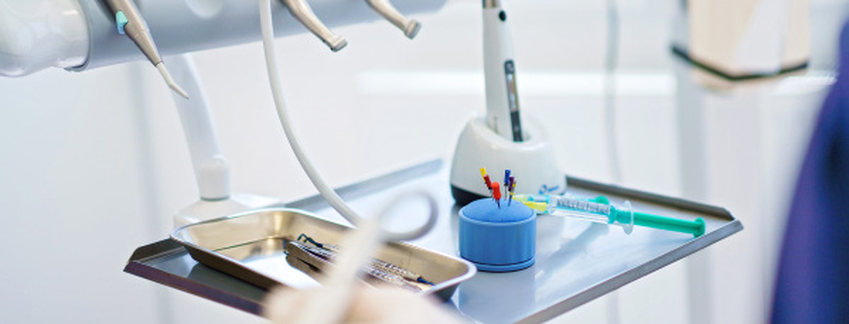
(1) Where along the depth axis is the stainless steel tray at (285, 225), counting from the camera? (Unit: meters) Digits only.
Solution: 0.898
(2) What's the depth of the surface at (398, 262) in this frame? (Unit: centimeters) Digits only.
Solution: 83.2
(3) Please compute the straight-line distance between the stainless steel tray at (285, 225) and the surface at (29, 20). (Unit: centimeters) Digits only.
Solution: 23.6
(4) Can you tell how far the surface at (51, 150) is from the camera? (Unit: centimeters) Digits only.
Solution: 106.0
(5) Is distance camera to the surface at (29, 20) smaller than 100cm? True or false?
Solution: True.
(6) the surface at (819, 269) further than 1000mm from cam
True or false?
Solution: False.
